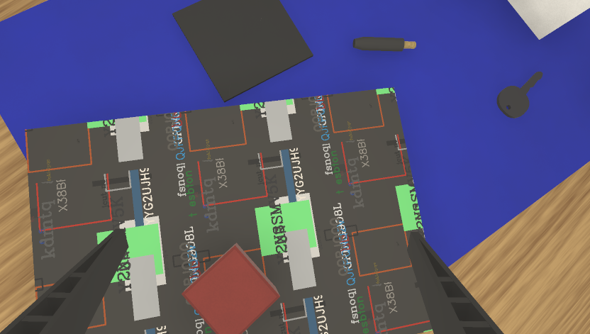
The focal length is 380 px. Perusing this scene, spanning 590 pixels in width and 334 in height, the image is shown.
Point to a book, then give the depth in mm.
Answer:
(245, 188), 244 mm

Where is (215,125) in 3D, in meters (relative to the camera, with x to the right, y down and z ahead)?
(-0.052, -0.027, 0.248)

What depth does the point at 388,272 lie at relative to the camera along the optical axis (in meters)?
0.25

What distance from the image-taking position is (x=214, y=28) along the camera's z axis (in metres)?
0.28

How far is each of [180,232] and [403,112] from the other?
18.6cm

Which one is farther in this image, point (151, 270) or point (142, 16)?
point (142, 16)

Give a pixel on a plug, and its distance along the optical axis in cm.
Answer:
[382, 44], 28.9 cm

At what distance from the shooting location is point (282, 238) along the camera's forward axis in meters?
0.24

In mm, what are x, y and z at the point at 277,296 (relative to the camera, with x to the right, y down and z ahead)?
(-9, 69, 201)

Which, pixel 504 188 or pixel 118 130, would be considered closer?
pixel 118 130

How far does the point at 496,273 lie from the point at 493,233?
0.097 ft

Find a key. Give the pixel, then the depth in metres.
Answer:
(516, 98), 0.305 metres

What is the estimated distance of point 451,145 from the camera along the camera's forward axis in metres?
0.29

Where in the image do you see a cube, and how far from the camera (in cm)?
(231, 293), 19.8 cm

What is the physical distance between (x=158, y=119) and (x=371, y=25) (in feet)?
0.59

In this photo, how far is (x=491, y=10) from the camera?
0.32m

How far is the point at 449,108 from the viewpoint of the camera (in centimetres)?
29.9

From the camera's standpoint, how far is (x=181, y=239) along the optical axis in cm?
23.4

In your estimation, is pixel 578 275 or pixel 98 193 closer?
pixel 98 193

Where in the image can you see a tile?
(242, 40)

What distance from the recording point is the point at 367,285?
9.63 inches

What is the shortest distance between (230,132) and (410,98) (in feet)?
0.47
